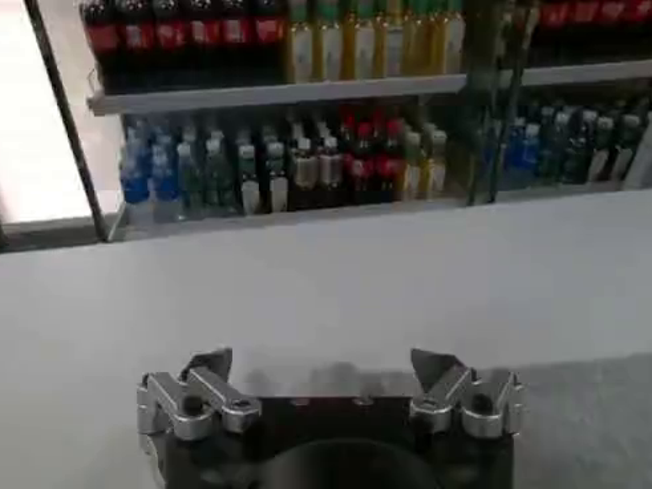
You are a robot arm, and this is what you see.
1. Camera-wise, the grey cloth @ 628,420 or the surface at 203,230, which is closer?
The grey cloth @ 628,420.
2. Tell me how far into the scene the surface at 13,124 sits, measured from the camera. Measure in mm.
1516 millimeters.
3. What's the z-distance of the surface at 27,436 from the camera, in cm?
19.2 centimeters.
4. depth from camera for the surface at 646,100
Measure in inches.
52.2 inches.
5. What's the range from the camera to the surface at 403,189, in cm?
122.0 centimeters.
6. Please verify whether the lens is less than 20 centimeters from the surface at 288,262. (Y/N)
N.
